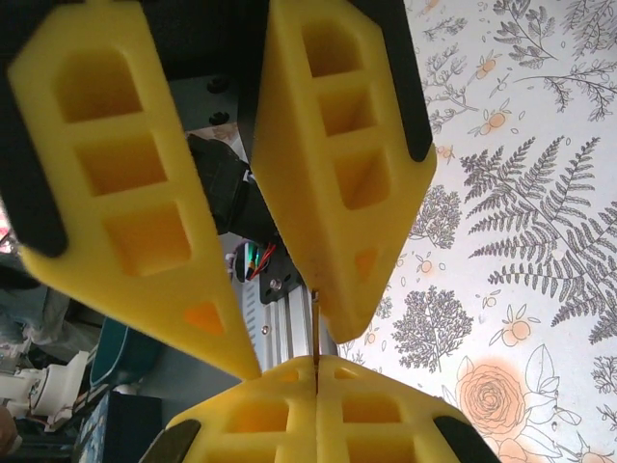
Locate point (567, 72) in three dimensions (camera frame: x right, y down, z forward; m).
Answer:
(0.173, -0.107, 0.251)

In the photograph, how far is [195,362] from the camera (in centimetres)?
52.4

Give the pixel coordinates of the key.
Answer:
[315, 328]

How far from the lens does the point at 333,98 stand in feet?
0.221

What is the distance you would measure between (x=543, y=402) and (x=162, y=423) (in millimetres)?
508

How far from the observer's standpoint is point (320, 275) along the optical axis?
78 mm

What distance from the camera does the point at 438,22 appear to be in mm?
378

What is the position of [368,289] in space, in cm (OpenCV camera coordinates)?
(1.1, 1.1, 7.0)

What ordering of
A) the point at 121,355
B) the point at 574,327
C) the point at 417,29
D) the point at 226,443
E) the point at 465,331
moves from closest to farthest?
the point at 226,443, the point at 574,327, the point at 465,331, the point at 417,29, the point at 121,355

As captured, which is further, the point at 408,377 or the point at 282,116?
the point at 408,377

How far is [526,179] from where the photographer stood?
0.246 m

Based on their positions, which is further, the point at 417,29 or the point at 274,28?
the point at 417,29

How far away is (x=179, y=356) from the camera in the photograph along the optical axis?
57.2 centimetres

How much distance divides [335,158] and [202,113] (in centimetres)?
6.3

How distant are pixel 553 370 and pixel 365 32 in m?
0.207

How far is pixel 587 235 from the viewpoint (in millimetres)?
207

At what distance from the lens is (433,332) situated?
0.853ft
